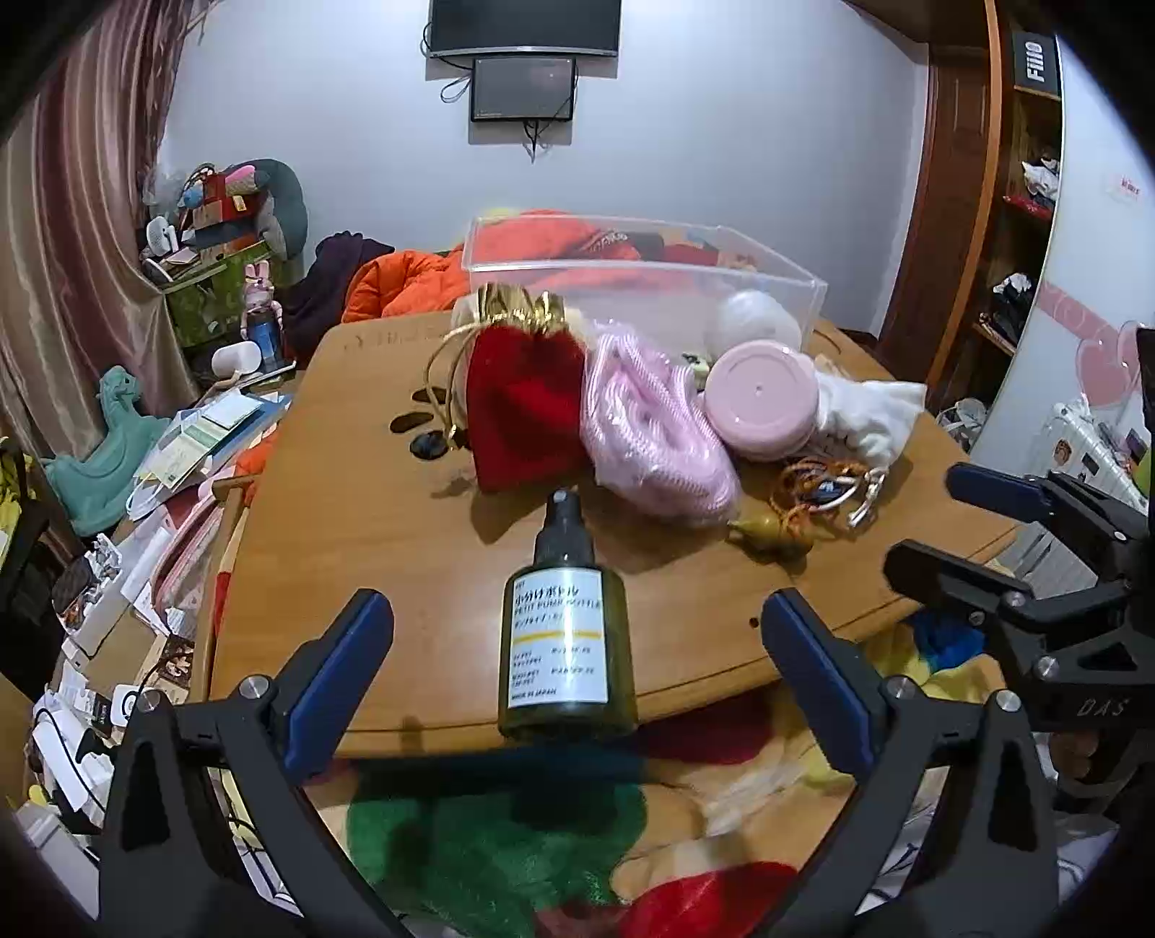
How far is the pump bottle @ (567, 641) from me, looking through this camera? In inches, please.
Answer: Looks like 4.5in.
Let's figure out how wide the pump bottle @ (567, 641) is. In inches, please.
Answer: 1.5in
